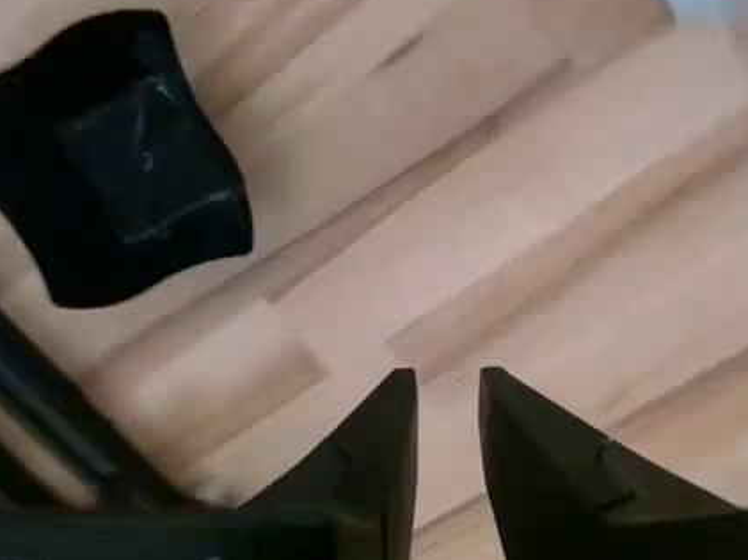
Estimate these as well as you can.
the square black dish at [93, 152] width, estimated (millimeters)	81
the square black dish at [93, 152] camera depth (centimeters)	21
